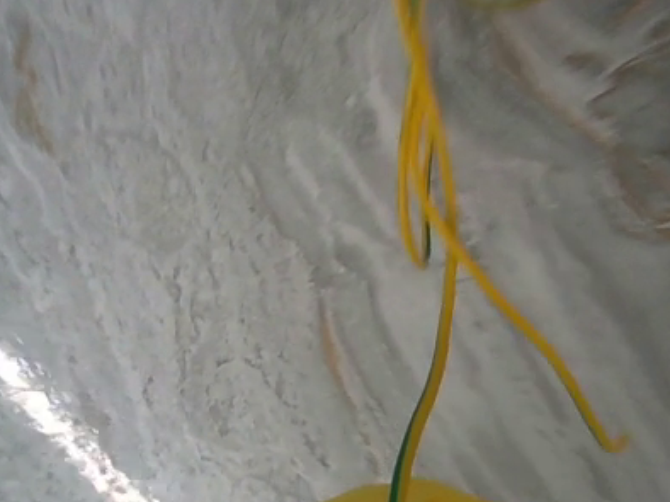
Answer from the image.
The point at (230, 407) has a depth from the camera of 0.152 meters.
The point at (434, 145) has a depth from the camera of 0.155 meters.
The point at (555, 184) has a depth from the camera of 0.151 meters.
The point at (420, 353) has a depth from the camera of 0.149 meters.
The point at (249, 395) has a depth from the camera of 0.152 meters.
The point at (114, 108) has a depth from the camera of 0.164 meters.
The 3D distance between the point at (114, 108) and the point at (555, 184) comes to 0.106 meters.
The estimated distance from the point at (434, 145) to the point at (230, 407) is 0.076 meters.
